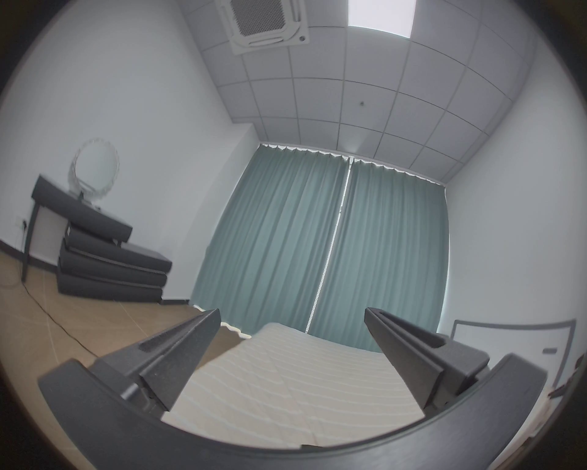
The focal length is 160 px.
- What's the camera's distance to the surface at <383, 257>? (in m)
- 1.78 m
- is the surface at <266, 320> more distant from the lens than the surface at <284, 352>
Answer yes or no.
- Yes
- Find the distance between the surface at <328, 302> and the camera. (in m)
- 1.71 m
